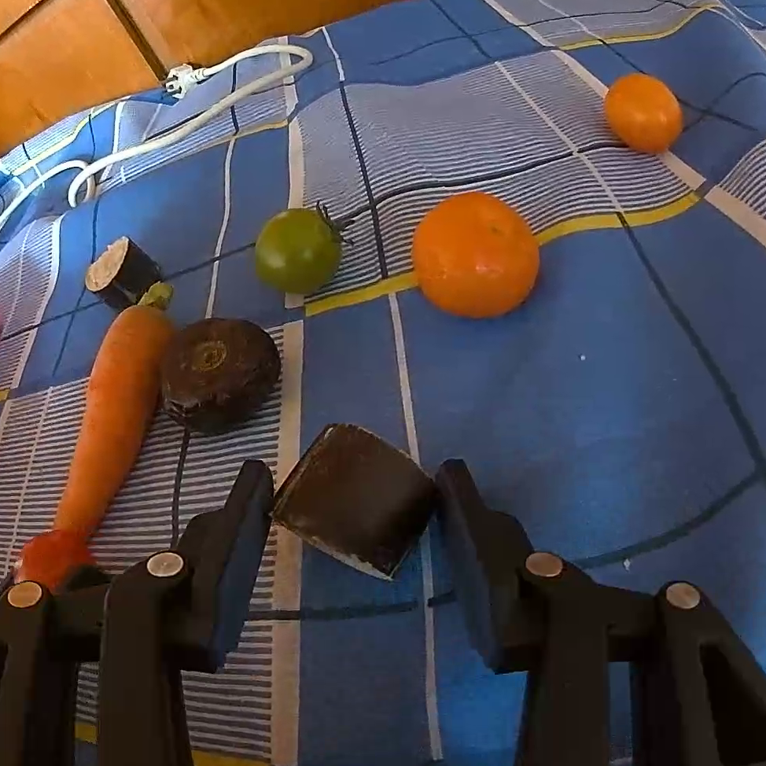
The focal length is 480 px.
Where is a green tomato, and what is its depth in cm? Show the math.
Position in the image: (296, 259)
Opposite edges: (279, 292), (321, 203)
Size in pixels = sqrt((321 - 279)^2 + (292 - 203)^2) = 98 px
Physical size ≈ 3.7 cm
Distance from the camera = focal length * physical size / size in pixels = 480 * 3.7 / 98 = 18.1 cm
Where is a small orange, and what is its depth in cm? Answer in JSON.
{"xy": [642, 111], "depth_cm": 15.8}
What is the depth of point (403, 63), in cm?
27.5
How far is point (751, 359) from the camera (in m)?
0.10
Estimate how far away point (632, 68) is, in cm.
21.0
